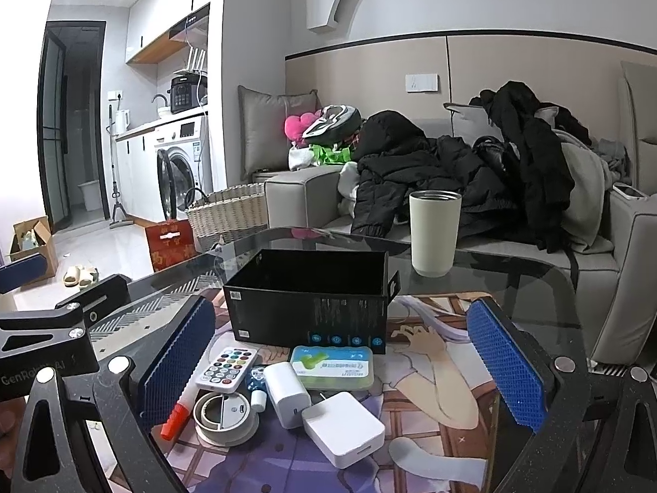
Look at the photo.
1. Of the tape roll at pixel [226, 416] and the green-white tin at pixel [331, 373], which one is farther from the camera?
That's the green-white tin.
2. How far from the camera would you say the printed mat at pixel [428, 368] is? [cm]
26.8 cm, roughly.
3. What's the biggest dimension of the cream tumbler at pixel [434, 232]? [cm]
around 14.1 cm
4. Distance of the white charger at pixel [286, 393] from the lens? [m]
0.197 m or so.
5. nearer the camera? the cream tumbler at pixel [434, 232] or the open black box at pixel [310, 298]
The open black box is nearer.
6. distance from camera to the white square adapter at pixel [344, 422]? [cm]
It's roughly 18.8 cm from the lens.
